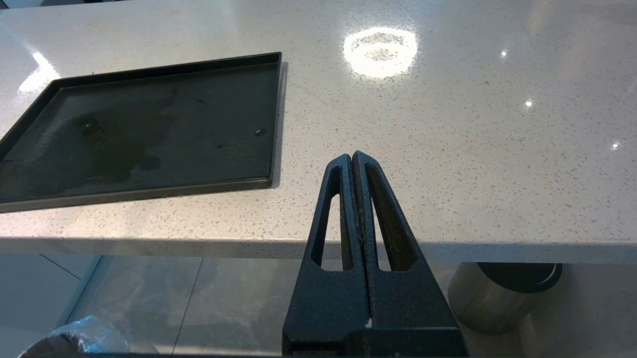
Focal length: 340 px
Question: The point at [162, 300] or the point at [72, 246]: which one is nearer the camera?
[A] the point at [72, 246]
[B] the point at [162, 300]
Answer: A

Question: The point at [298, 66] and the point at [277, 210]: distance?
[A] 24.7 cm
[B] 41.0 cm
[C] 113.8 cm
[D] 68.3 cm
Answer: A

Question: So how far away from us is the point at [277, 210] in this picture?
[A] 64.5 cm
[B] 255.6 cm
[C] 32.4 cm
[D] 128.4 cm
Answer: C

Question: What's the distance to the point at [396, 16] from the camera position?
[A] 27.5 cm
[B] 53.6 cm
Answer: B

Question: Which is the closer of the two, the point at [193, 87] or the point at [125, 306]?
[A] the point at [125, 306]
[B] the point at [193, 87]
Answer: B

